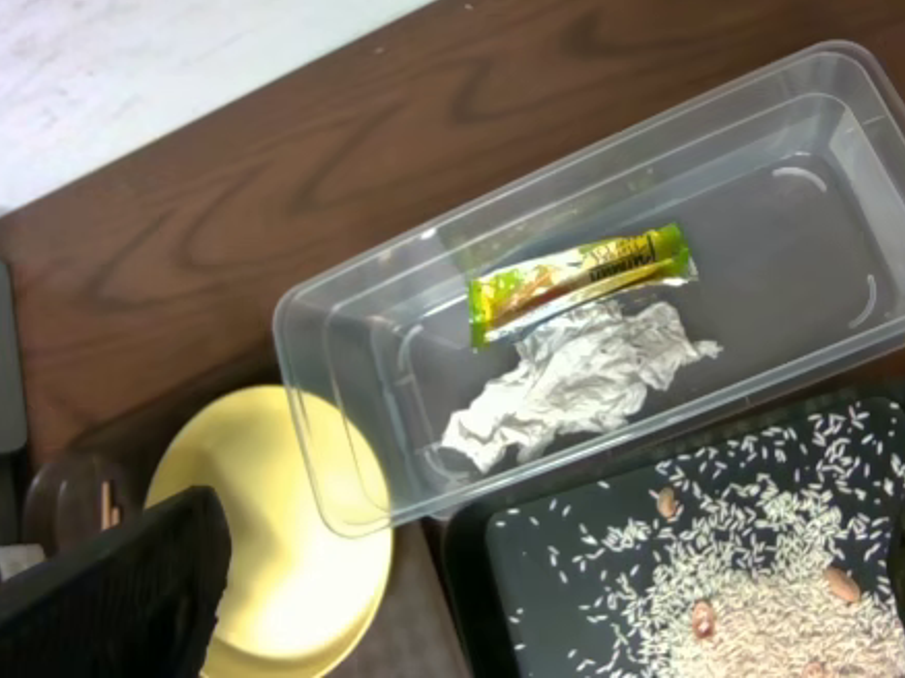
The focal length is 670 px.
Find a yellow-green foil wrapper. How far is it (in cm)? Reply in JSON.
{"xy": [536, 288], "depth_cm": 39.4}
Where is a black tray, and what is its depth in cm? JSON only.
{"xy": [567, 488], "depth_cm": 39.5}
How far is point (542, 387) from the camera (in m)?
0.38
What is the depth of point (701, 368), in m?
0.38
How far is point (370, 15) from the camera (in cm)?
48.5
